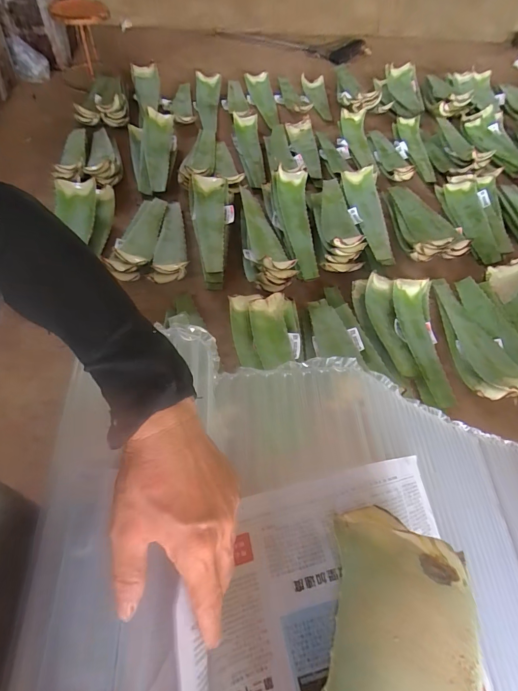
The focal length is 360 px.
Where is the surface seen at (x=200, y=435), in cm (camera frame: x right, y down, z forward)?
(-4.3, 6.5, 26.4)

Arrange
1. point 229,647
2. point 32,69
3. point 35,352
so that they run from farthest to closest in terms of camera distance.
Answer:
point 32,69 > point 35,352 > point 229,647

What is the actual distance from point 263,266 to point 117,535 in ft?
2.833

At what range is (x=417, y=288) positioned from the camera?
109.7 cm

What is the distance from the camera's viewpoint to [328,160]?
158.9cm

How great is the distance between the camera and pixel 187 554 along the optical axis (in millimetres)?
223

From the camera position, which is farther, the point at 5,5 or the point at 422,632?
the point at 5,5

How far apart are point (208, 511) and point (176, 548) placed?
1.07 inches

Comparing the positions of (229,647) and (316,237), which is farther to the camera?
(316,237)

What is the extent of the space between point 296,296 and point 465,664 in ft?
3.360

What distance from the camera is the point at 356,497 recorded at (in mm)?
369

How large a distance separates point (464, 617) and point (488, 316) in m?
1.036

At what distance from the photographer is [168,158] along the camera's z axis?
1356mm

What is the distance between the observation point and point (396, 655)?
250mm

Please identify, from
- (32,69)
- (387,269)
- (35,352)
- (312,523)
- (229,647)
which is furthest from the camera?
(32,69)

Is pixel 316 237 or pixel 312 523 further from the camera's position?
pixel 316 237

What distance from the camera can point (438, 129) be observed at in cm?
182.8

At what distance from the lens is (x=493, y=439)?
0.799 meters

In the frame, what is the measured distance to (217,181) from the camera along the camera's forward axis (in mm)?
1177

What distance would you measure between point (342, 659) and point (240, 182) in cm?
136.3

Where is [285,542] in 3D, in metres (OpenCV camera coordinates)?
(0.025, 0.186, 0.343)

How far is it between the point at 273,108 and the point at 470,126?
980mm

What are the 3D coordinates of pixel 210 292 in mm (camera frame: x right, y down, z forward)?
(-148, -165, 1100)
